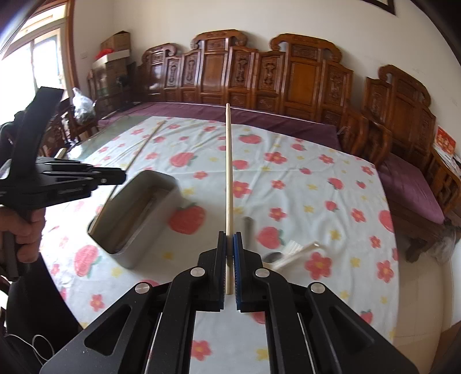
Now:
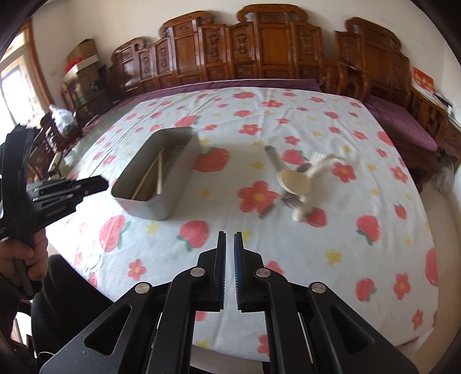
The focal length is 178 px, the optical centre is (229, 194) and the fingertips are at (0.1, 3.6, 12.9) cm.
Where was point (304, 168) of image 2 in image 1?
[274, 258]
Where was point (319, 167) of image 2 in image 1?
[291, 260]
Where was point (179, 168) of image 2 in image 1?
[154, 219]
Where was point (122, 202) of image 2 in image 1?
[94, 242]
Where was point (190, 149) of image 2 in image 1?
[170, 200]
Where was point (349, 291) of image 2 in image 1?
out of view
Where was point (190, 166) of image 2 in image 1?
[164, 220]
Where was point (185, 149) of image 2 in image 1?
[166, 199]
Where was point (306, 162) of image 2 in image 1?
[278, 251]
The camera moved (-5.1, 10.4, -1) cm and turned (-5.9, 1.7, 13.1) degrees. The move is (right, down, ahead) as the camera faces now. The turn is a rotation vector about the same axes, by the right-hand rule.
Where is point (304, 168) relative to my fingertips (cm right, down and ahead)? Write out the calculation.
Same point in image 1: (274, 258)
Lens distortion: too large to triangulate
Depth ≈ 29.3 cm
Right of the camera ≈ 13.3 cm
Down from the camera ≈ -4.5 cm
Offset = (right, down, depth) - fingertips = (13.3, -4.5, 29.3) - (0.1, 3.6, 12.9) = (13.2, -8.1, 16.4) cm
Would the fingertips close on that exact spot? no
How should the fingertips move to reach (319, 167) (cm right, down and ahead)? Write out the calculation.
Same point in image 1: (291, 260)
Lens distortion: too large to triangulate
Depth ≈ 28.4 cm
Right of the camera ≈ 16.0 cm
Down from the camera ≈ -4.7 cm
Offset = (right, down, depth) - fingertips = (16.0, -4.7, 28.4) - (0.1, 3.6, 12.9) = (15.9, -8.3, 15.5) cm
Would the fingertips close on that exact spot? no
